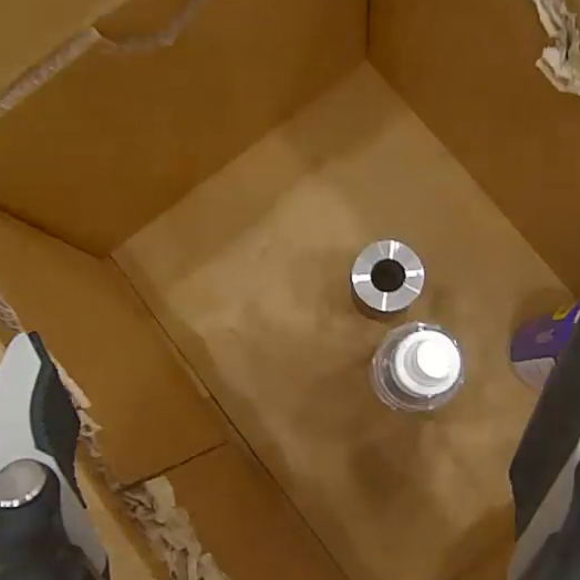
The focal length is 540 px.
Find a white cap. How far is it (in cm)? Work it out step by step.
Pixel: (427, 362)
Endpoints: (391, 362), (461, 362)
Apparent span = 461 - 391 = 70 px
True span ≈ 2.8 cm
Distance from the camera = focal length * true span / apparent span = 540 * 2.8 / 70 = 21.6 cm
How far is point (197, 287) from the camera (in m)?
0.343
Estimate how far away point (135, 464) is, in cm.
20.5
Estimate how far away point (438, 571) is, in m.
0.303
